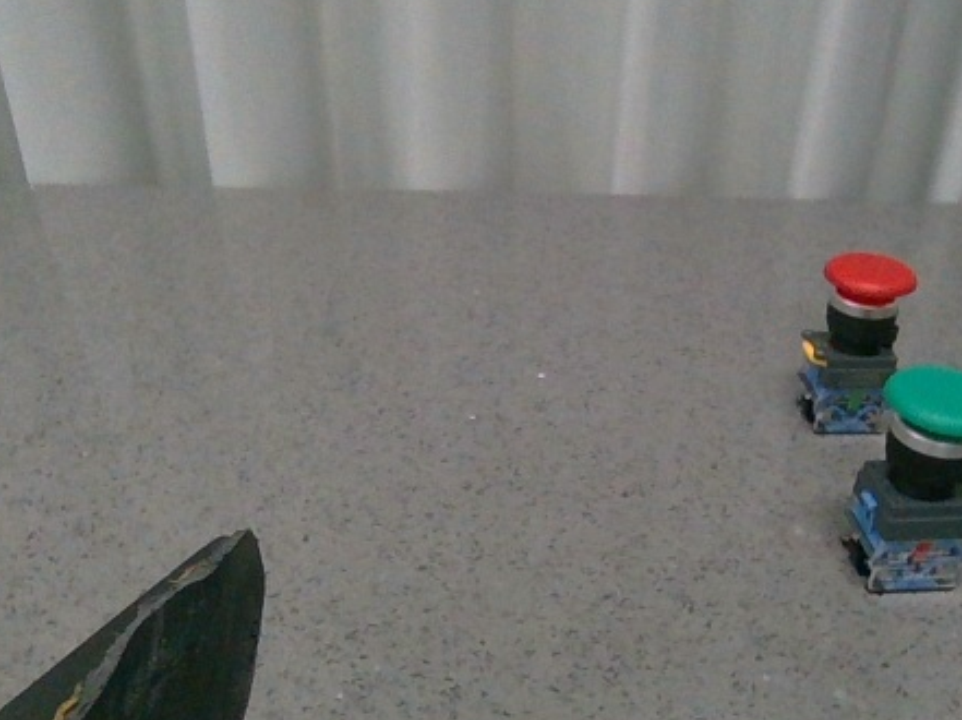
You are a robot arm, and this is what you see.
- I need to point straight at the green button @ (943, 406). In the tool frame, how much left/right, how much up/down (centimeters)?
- It's 12.1 centimeters right and 8.0 centimeters down in the gripper's frame.
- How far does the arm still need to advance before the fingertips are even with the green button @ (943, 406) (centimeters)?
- Close to 15.1 centimeters.
